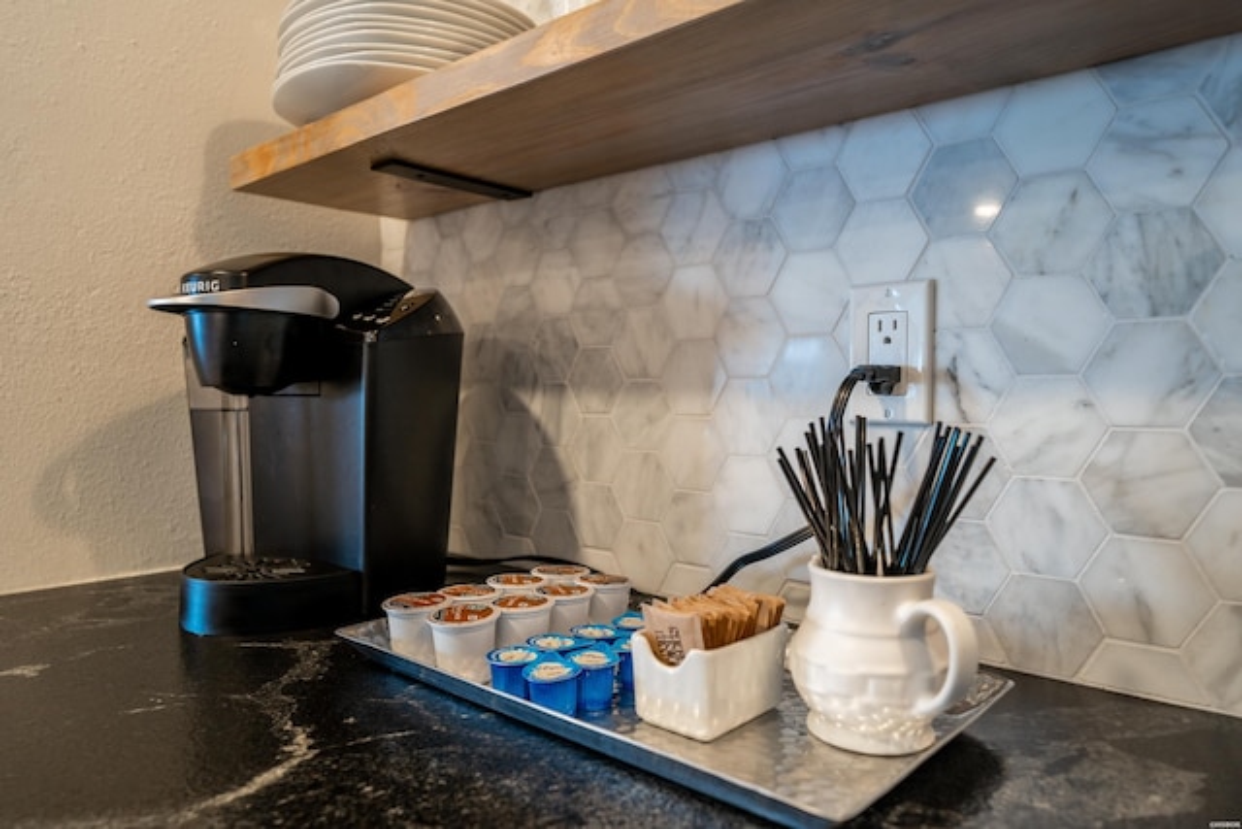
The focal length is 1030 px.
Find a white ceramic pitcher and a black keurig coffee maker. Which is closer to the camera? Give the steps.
White ceramic pitcher: at (880, 661), depth ≈ 58.2 cm
Black keurig coffee maker: at (315, 441), depth ≈ 94.6 cm
Depths: 58.2 < 94.6
Closer: white ceramic pitcher
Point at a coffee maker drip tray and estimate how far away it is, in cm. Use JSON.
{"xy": [264, 595], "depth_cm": 85.8}
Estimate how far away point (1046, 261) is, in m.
0.74
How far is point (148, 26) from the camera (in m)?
1.10
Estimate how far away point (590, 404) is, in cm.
102.8
